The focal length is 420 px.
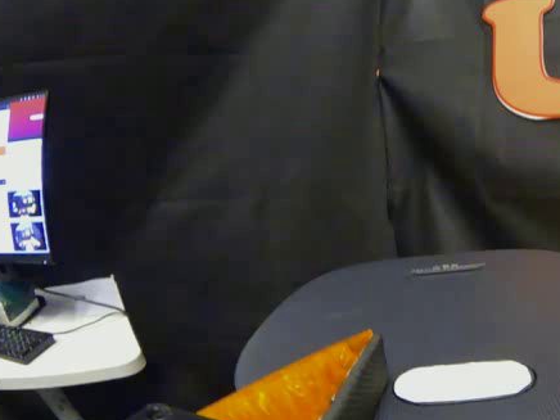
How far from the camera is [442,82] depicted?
74.7cm

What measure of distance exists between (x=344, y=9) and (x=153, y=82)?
490 millimetres

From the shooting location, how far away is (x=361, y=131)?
0.900 metres

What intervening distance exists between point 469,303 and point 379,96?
0.795 metres

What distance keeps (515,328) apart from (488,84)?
66.3 cm

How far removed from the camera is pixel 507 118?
0.623 metres

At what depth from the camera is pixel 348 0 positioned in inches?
34.42

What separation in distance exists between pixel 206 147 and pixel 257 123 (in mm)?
128

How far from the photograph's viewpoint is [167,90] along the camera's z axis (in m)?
0.851

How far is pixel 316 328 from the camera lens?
0.218m

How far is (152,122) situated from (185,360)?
0.593 m

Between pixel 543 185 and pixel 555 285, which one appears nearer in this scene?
pixel 555 285

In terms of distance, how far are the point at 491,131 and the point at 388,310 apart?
23.17 inches

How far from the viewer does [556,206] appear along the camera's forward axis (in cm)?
55.4

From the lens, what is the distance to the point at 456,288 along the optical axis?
22.4 cm

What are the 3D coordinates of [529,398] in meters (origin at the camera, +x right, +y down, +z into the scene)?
(0.080, 0.083, 0.115)

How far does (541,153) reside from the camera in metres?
0.568

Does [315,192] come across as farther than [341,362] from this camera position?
Yes

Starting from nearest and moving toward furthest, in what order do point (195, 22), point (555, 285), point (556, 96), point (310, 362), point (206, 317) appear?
point (310, 362)
point (555, 285)
point (556, 96)
point (195, 22)
point (206, 317)

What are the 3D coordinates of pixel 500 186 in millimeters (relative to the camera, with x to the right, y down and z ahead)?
(392, -45, 648)

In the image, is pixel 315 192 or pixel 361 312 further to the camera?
pixel 315 192

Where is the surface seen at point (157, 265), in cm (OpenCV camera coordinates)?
(-29.3, 13.8, 90.0)

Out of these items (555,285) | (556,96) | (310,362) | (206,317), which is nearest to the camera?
(310,362)
